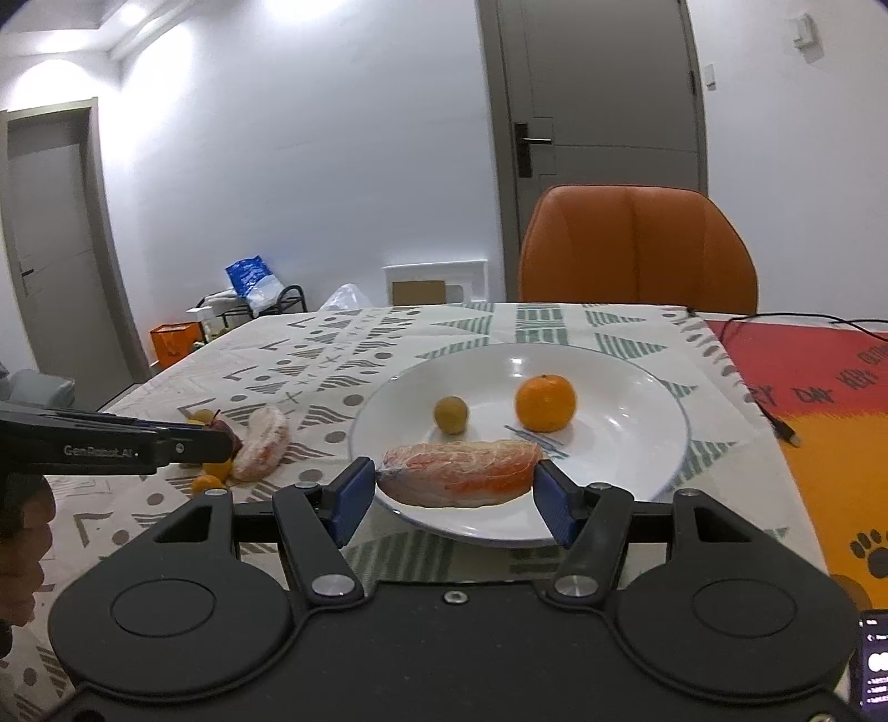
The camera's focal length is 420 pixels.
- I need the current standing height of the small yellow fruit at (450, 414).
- I'd say 2.7 centimetres.
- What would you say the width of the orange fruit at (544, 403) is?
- Just about 4.2 centimetres.
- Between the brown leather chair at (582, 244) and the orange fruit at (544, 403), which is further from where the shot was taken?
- The brown leather chair is deeper.
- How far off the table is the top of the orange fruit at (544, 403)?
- It reaches 3.8 centimetres.
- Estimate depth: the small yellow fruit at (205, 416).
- Looks like 31.7 centimetres.
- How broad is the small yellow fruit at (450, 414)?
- About 2.4 centimetres across.
